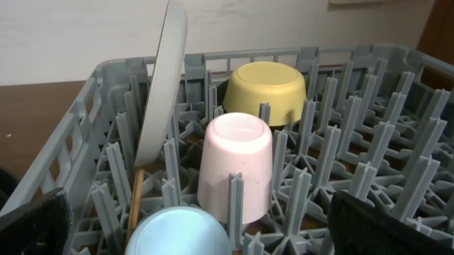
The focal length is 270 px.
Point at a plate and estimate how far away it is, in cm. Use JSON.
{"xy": [164, 80], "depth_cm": 22.9}
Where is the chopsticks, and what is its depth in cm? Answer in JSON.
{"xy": [135, 197], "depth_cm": 28.8}
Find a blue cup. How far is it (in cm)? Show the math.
Position in the image: (180, 234)
Edges: (135, 230), (224, 230)
Size in pixels = 224 − 135 = 89 px
Actual size ≈ 5.4 cm
Distance = focal length × actual size ÷ size in pixels = 270 × 5.4 ÷ 89 = 16.4 cm
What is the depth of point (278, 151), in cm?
27.9
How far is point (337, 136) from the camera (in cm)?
28.2
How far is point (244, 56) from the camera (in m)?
0.448
